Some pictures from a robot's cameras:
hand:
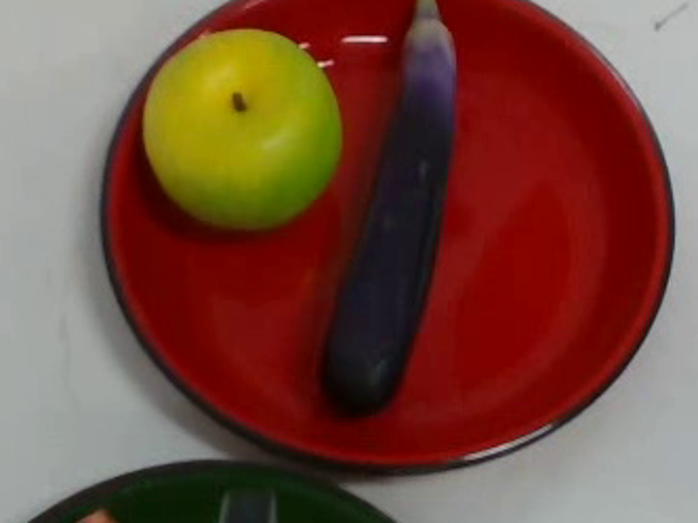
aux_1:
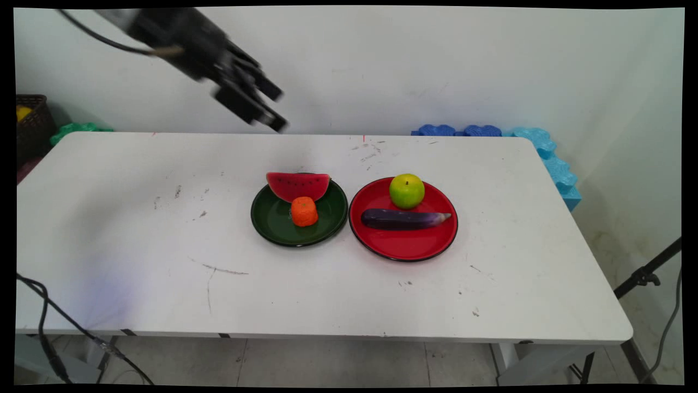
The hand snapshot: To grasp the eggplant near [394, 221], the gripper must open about 3.0 cm.
